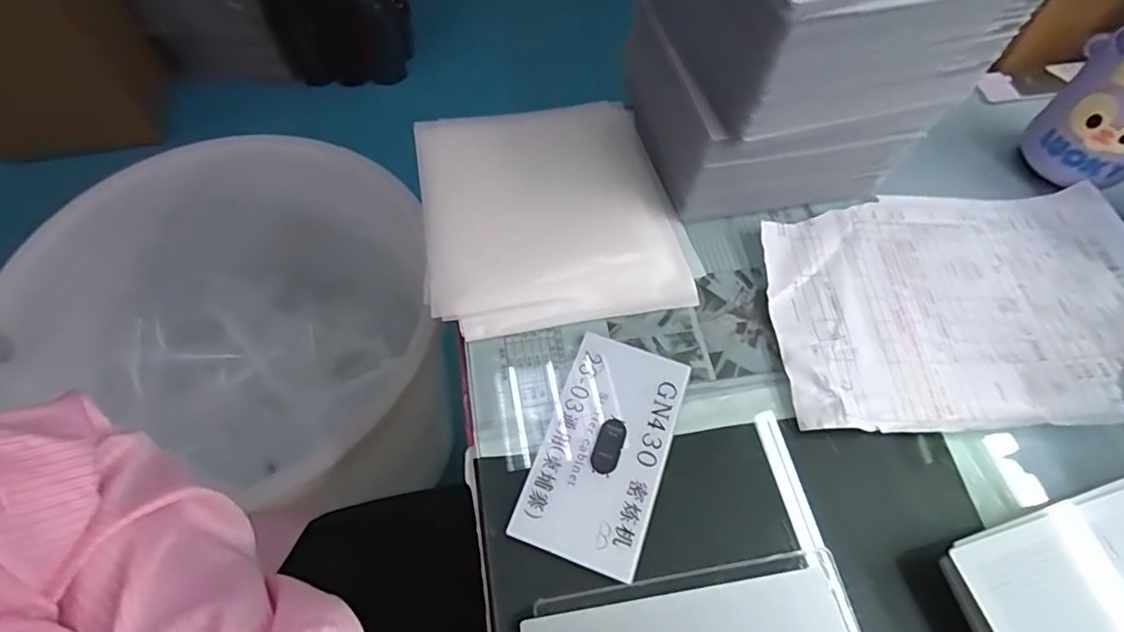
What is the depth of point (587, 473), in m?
0.363
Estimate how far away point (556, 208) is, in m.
0.442
